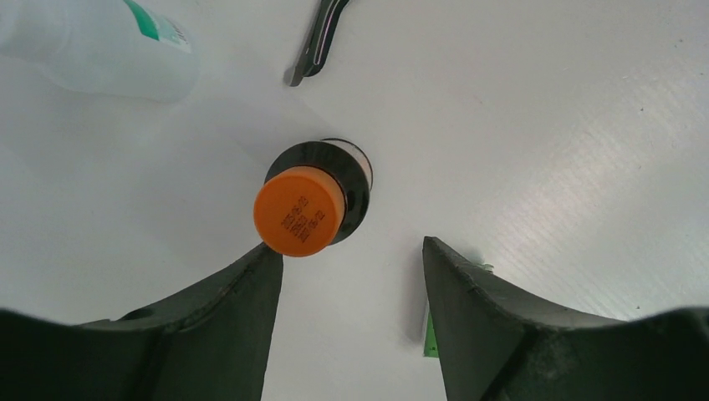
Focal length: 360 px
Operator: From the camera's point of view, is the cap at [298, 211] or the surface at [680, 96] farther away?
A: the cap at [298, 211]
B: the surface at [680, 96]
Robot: B
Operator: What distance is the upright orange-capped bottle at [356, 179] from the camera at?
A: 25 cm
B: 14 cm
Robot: B
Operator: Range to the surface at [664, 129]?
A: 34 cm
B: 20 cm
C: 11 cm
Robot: B
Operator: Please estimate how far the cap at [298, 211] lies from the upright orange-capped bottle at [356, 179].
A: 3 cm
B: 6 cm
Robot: A
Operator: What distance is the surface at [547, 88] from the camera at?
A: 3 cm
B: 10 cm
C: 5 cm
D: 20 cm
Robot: D
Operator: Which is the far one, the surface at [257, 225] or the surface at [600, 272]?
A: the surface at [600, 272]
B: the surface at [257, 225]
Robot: A
